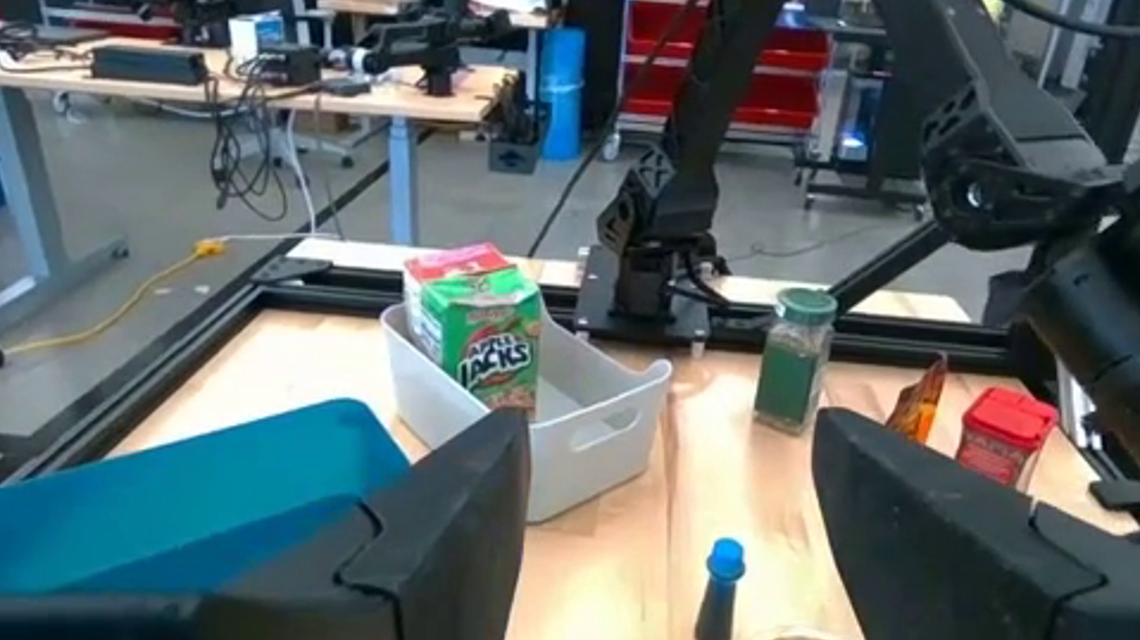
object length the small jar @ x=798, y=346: 4.4in
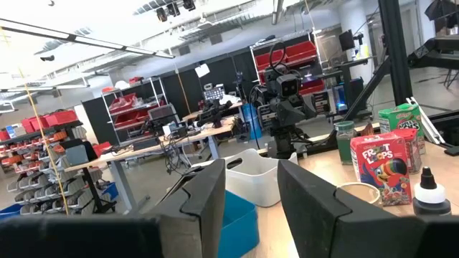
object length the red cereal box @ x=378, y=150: 4.9in
